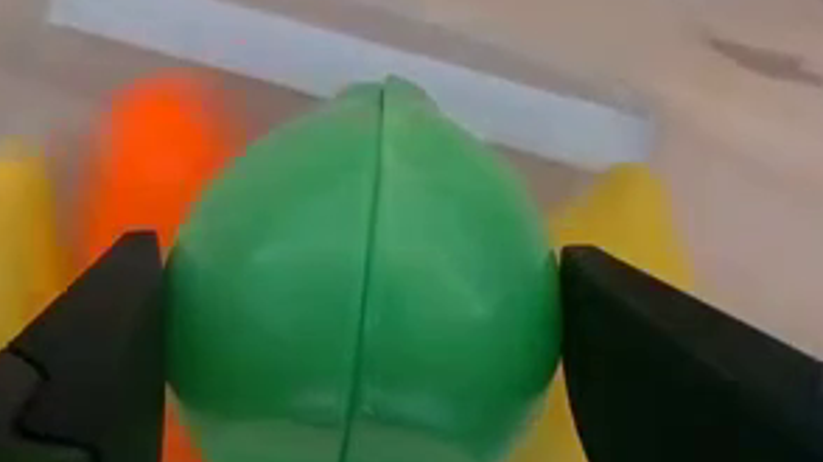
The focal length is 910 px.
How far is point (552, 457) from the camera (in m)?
0.14
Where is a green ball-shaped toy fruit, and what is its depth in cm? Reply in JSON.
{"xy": [362, 278], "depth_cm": 9.3}
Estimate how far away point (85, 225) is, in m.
0.16
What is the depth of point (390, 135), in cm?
10.2
